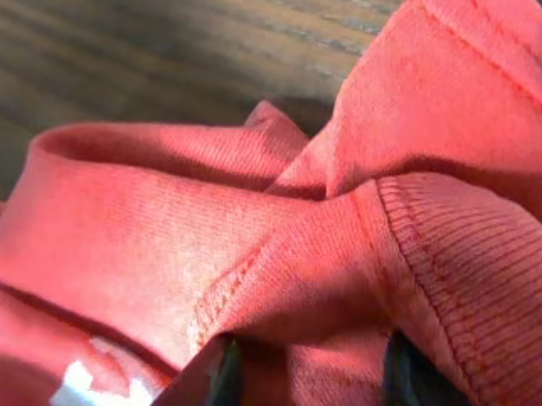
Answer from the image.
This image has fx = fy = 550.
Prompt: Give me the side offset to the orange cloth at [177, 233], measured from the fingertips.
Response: left by 3 cm

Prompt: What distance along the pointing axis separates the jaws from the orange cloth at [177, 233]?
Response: ~2 cm

